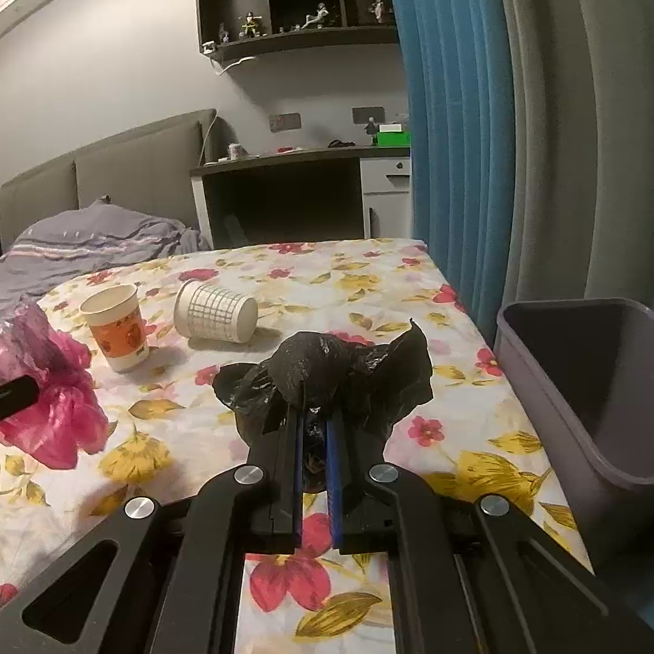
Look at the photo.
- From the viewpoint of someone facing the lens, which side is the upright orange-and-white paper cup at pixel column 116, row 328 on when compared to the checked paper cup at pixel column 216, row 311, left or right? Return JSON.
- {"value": "right"}
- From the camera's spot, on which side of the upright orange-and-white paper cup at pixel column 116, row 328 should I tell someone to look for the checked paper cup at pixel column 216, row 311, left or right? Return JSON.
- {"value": "right"}
